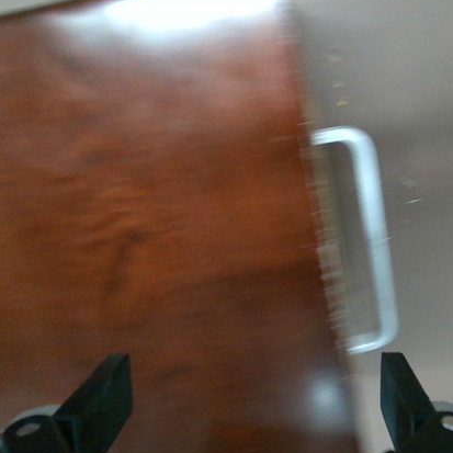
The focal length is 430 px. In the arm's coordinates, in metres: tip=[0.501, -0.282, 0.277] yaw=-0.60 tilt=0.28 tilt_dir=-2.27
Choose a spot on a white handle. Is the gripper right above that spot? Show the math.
White handle: pixel (363, 154)
Spot straight below the gripper: (267, 273)
Error right in the picture: about 0.084 m
Error up in the picture: about 0.014 m
Picture right, in the arm's axes = (cos(yaw), sin(yaw)) = (cos(-0.60), sin(-0.60)) = (0.825, -0.565)
Picture up, in the arm's axes = (-sin(yaw), cos(yaw)) = (0.565, 0.825)
Move = error right * picture right + error up * picture up = 0.084 * (0.825, -0.565) + 0.014 * (0.565, 0.825) = (0.077, -0.036) m
New position = tip + move = (0.501, -0.282) + (0.077, -0.036) = (0.578, -0.318) m
Distance to move = sqrt(0.077^2 + (-0.036)^2) = 0.085 m
Lined up (within 0.02 m)? 0.085 >= 0.02, so no
